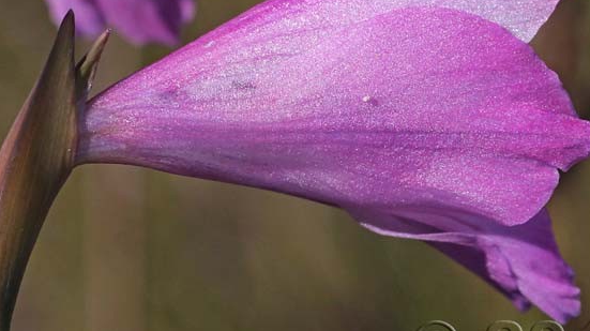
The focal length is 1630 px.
How far is the funnel-shaped flower tube near 389,95 from me, looking through this camera? Round it.
11 centimeters
